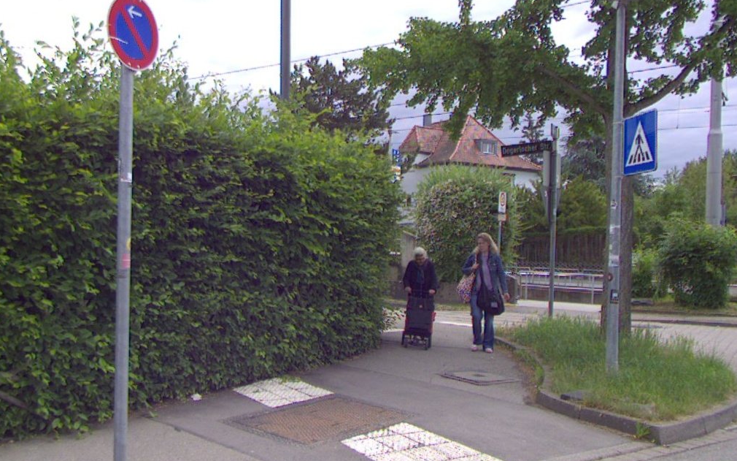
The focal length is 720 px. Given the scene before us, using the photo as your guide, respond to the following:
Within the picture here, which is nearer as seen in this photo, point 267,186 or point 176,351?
point 176,351

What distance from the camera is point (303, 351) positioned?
832 centimetres

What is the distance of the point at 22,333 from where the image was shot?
4.89 m

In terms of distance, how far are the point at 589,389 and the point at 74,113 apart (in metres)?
5.13

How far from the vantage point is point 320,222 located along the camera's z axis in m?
8.06

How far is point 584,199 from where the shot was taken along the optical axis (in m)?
46.7

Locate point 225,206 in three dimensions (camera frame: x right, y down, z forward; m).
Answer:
(-1.37, -0.22, 6.77)

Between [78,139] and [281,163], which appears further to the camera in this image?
[281,163]

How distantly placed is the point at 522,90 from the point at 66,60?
7.53 metres

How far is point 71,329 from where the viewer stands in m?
5.29

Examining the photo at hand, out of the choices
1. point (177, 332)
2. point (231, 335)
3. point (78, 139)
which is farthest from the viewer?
point (231, 335)

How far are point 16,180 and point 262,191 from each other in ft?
9.29

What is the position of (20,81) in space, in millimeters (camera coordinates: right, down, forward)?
(-2653, -1103, 5166)

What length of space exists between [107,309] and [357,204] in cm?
405

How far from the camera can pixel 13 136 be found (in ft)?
16.2

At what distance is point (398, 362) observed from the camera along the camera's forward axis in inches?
349

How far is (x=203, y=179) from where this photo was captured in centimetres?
654

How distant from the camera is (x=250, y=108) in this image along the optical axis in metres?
7.94

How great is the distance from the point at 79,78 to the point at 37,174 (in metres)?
0.78

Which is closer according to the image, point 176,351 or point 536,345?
point 176,351

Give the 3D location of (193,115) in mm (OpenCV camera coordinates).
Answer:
(-1611, -1019, 6420)

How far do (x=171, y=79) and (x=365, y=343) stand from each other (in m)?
4.72

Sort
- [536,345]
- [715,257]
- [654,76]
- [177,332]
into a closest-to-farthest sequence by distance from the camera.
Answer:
[177,332] < [536,345] < [654,76] < [715,257]
